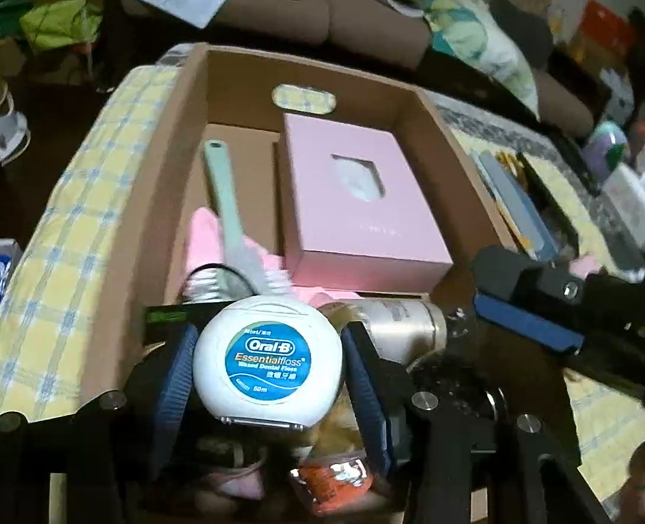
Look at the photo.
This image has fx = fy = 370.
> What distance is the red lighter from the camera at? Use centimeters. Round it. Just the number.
no red lighter in this image
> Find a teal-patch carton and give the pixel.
not in the image
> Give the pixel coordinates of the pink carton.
<360, 205>
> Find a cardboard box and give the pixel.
<146, 205>
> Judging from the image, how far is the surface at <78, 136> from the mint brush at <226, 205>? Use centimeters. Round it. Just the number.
89
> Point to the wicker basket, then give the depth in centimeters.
wicker basket not found
